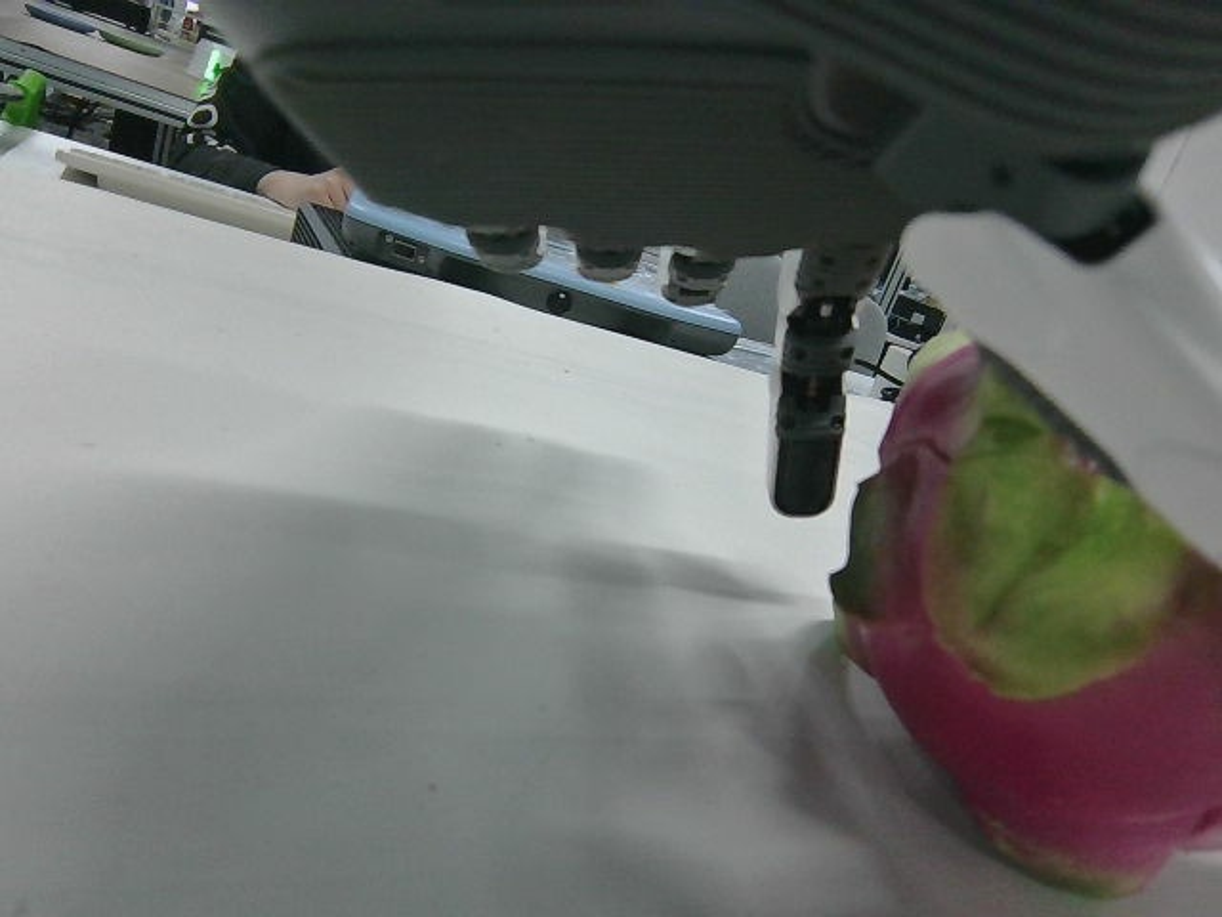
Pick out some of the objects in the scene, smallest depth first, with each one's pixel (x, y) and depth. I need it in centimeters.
pink dragon fruit: [1035, 627]; 13.2 cm
green plastic object: [25, 109]; 95.5 cm

